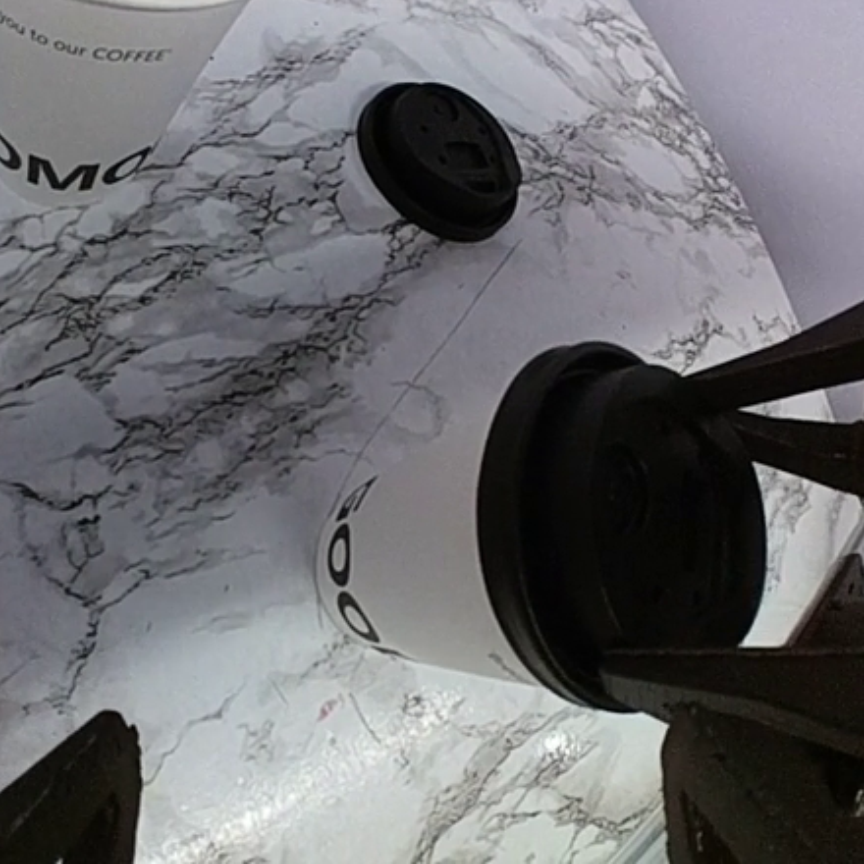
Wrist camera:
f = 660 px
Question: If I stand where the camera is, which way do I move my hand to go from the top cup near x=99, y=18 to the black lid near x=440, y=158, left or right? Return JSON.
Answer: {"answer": "right"}

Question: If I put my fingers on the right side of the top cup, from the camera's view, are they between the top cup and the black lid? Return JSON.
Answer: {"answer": "yes"}

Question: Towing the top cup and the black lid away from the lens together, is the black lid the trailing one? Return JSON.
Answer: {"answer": "no"}

